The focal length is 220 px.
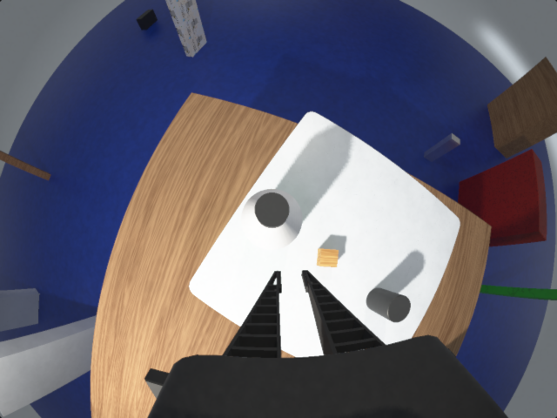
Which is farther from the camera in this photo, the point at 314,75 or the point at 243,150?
the point at 314,75

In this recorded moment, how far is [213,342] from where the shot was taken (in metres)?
0.33

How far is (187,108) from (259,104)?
118.9 centimetres

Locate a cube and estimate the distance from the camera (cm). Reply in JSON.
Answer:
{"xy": [327, 258], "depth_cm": 33.4}

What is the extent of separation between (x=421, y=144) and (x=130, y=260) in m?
1.96

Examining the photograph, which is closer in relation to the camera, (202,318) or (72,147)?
(202,318)

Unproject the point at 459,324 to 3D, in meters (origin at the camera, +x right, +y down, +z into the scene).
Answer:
(0.437, 0.279, 0.339)

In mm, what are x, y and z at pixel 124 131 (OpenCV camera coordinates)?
(-1277, -641, 1399)

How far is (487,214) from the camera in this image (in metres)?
1.00

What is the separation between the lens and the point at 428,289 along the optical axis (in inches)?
13.96

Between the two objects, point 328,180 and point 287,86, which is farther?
point 287,86

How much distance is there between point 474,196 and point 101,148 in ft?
10.10

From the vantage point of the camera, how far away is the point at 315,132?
406mm

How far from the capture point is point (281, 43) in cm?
161.2

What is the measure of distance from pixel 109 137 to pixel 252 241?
1955 millimetres

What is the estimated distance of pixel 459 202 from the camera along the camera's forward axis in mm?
1360

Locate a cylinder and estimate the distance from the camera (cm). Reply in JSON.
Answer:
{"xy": [388, 304], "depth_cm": 27.3}

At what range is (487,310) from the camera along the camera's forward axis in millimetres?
1209

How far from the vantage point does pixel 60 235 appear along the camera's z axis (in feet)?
3.98
